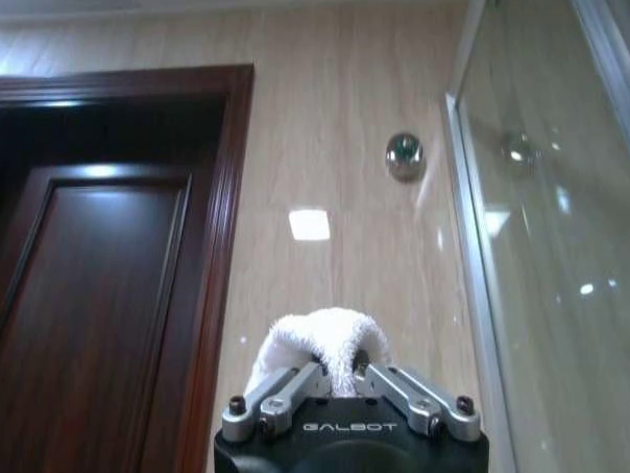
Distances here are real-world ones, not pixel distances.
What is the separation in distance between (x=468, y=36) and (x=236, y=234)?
1.976 ft

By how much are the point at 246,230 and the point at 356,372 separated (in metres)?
0.64

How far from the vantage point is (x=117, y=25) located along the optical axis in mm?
1119

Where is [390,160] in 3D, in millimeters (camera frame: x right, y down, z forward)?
(180, -136, 801)

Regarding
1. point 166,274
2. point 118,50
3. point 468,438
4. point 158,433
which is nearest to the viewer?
point 468,438

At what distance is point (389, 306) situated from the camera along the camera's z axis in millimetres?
682

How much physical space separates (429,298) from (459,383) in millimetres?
134

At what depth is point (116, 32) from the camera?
110.5 cm

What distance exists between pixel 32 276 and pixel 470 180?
1.14m

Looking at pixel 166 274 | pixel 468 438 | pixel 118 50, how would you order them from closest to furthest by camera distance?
1. pixel 468 438
2. pixel 166 274
3. pixel 118 50

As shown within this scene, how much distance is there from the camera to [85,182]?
39.80 inches

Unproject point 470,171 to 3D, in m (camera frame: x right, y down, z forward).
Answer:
(0.354, -0.110, 0.758)

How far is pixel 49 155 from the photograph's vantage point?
3.437 ft

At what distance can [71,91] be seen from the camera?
1016 millimetres

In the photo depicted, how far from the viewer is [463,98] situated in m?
0.82

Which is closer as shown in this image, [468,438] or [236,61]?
[468,438]

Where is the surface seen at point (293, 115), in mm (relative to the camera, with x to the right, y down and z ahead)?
(-55, -239, 895)

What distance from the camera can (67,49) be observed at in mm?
1108

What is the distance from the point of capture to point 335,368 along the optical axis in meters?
0.17

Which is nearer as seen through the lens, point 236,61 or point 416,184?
point 416,184

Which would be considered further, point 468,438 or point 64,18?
point 64,18

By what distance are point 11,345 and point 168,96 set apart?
61.6 cm

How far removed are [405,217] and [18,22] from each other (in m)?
1.39
